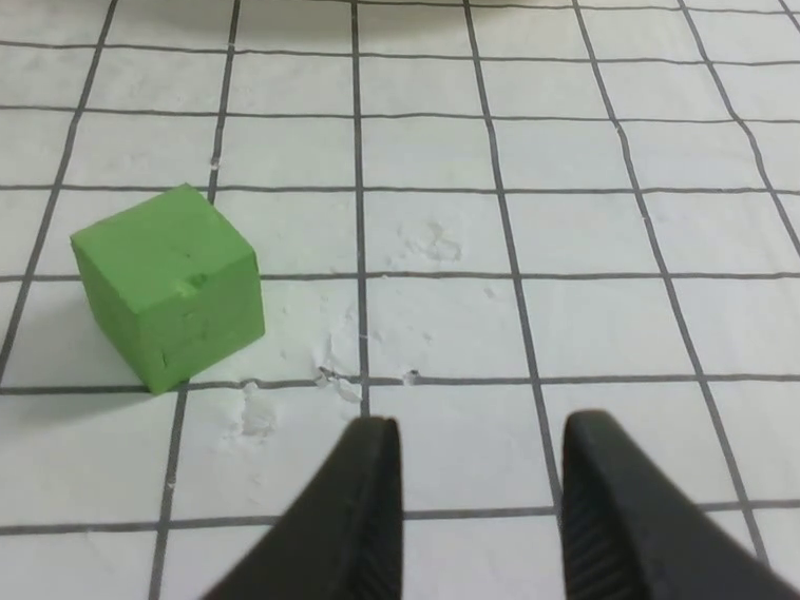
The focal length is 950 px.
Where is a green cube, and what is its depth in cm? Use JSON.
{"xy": [170, 284], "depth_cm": 23.4}
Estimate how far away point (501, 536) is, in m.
0.23
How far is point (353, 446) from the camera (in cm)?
10.5
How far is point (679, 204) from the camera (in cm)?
32.1
